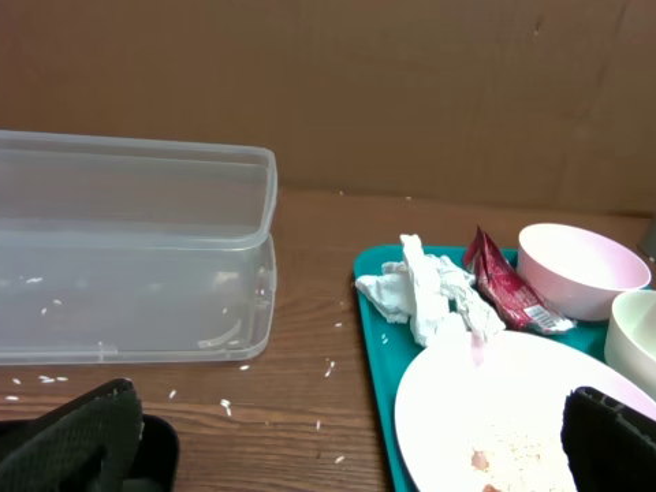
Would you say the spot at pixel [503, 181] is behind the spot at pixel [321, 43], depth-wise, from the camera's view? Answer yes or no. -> yes
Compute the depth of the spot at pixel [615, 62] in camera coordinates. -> approx. 525 millimetres
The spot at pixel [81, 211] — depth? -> approx. 446 millimetres
